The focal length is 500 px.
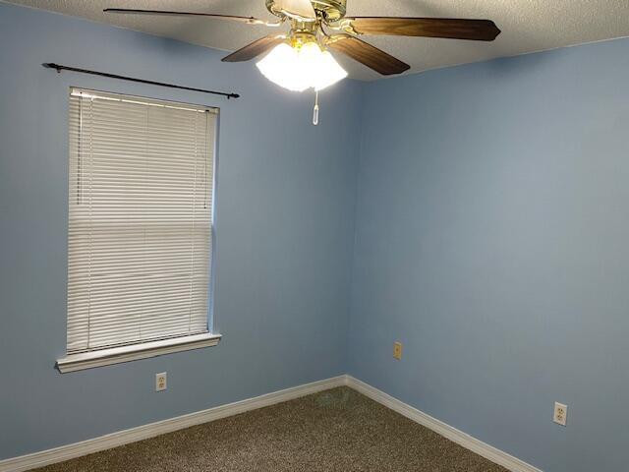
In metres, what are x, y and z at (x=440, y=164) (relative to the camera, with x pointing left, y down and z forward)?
(-0.79, -0.45, 3.14)

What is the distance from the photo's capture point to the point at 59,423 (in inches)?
103

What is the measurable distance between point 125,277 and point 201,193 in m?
0.66

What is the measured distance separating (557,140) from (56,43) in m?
2.53

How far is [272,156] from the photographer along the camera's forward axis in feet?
10.6

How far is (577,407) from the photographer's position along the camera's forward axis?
2512 millimetres

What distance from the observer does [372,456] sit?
2.85m

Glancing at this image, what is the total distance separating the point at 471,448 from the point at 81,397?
2228 mm

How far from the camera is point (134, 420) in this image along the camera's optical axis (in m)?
2.86

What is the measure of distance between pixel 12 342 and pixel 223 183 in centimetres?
138

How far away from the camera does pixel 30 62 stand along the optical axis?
7.79 ft

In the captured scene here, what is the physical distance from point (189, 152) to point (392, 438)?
83.1 inches

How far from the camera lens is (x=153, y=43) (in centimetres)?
270

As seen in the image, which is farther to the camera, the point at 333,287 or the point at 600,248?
the point at 333,287

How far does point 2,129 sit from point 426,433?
2.88 meters

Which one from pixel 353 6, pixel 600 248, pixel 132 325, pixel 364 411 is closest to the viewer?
pixel 353 6

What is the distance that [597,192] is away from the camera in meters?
2.42

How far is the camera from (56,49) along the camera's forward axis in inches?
95.6

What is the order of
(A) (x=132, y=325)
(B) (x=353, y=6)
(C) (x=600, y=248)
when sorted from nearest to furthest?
1. (B) (x=353, y=6)
2. (C) (x=600, y=248)
3. (A) (x=132, y=325)

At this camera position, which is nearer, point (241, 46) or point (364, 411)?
point (241, 46)

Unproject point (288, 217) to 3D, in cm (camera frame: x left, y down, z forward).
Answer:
(17, -12, 335)

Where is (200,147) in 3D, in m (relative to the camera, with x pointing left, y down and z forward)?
(0.67, -0.53, 2.98)

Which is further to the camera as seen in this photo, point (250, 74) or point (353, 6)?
point (250, 74)
